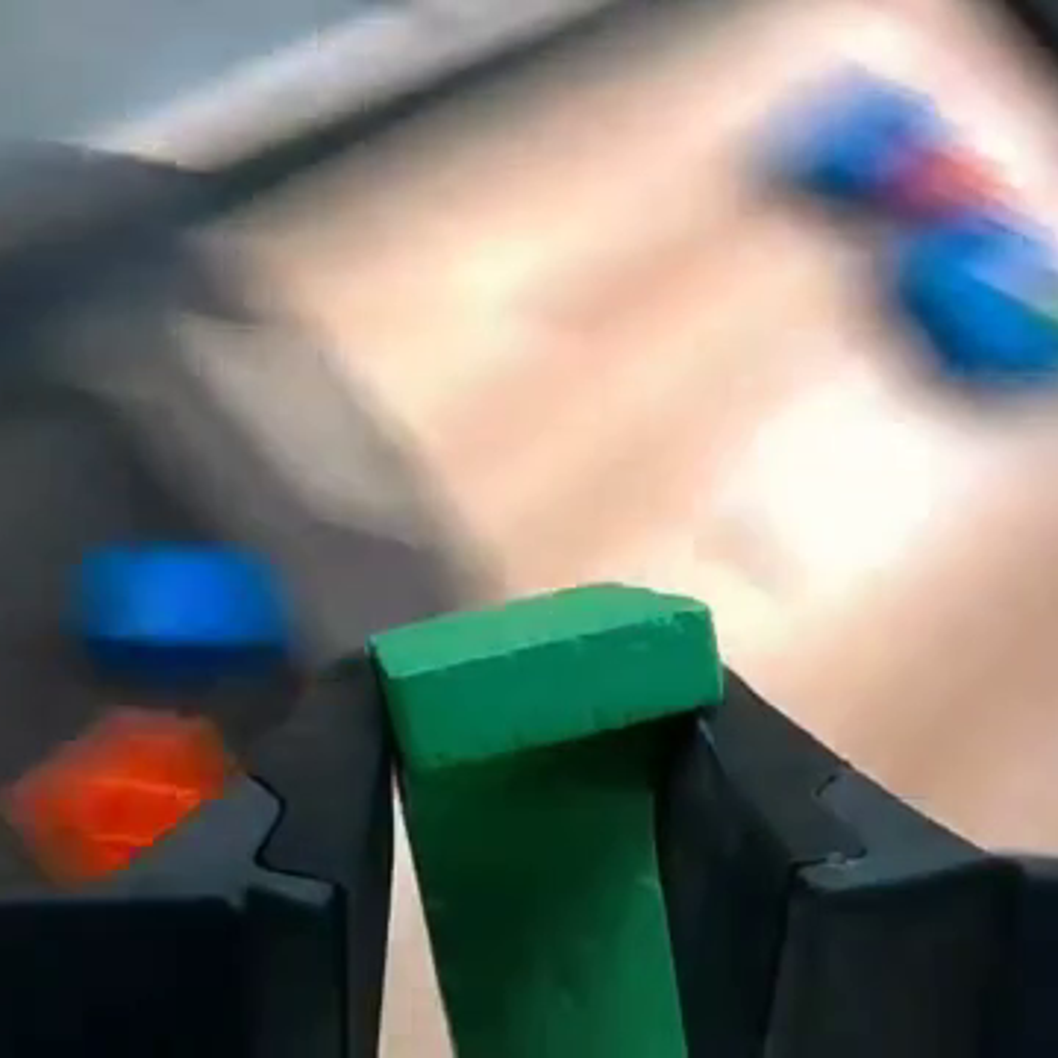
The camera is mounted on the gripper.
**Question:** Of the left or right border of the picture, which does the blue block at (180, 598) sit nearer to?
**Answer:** Left

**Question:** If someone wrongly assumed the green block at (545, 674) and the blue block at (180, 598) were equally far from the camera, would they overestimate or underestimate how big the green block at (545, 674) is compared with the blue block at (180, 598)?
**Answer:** Overestimate

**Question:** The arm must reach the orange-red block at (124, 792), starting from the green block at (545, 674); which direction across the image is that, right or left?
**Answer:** Left

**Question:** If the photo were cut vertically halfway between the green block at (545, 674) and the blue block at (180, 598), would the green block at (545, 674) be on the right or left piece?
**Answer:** Right

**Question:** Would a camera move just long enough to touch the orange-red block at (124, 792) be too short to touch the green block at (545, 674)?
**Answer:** No

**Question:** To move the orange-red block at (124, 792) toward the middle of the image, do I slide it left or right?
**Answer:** Right

